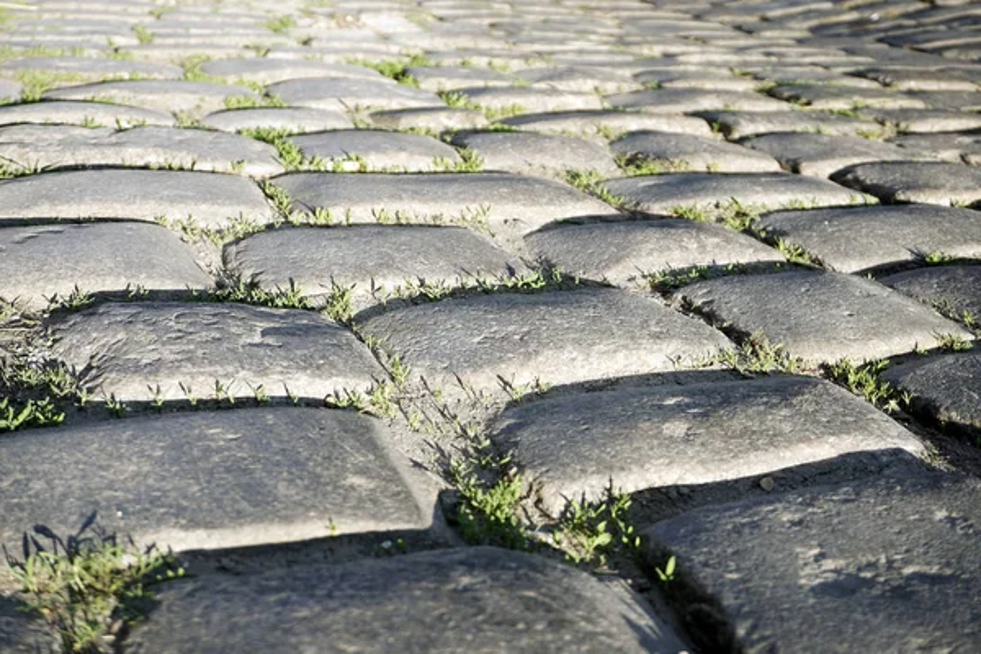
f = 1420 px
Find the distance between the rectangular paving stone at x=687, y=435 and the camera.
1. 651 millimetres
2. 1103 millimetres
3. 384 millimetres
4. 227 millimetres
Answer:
1.
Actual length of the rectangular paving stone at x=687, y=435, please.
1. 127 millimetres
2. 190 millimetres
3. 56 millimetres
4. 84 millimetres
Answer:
2.
